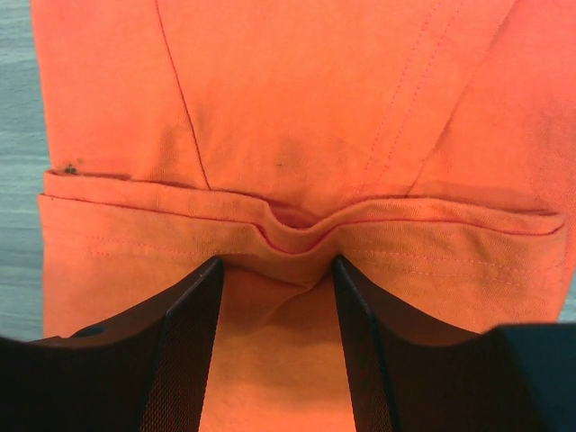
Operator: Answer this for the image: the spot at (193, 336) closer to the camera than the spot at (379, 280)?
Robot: Yes
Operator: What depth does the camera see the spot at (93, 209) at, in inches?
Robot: 6.1 inches
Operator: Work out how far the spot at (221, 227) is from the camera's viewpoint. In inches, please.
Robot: 5.8 inches
